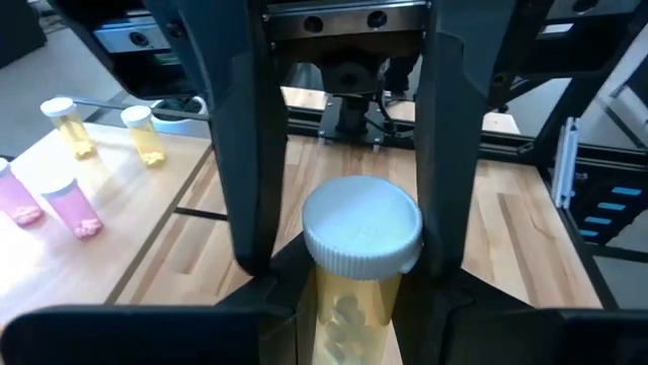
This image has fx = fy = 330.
How far from the camera would you say the yellow bottle at column 361, row 235 is?
(A) 4 centimeters
(B) 23 centimeters
(C) 7 centimeters
(D) 13 centimeters
(C) 7 centimeters
Please tell me whether the point at column 168, row 274 or the point at column 452, row 194 is farther from the camera.
(A) the point at column 168, row 274
(B) the point at column 452, row 194
(A) the point at column 168, row 274
Depth to the point at column 524, row 243, please.
(A) 98 centimeters
(B) 195 centimeters
(C) 49 centimeters
(D) 25 centimeters
(C) 49 centimeters
What's the camera's distance to the point at column 547, row 15?
(A) 6 centimeters
(B) 10 centimeters
(C) 4 centimeters
(B) 10 centimeters
I want to know how far the yellow bottle at column 361, row 235 is from the point at column 547, row 15.
(A) 5 centimeters
(B) 28 centimeters
(C) 9 centimeters
(D) 16 centimeters
(C) 9 centimeters
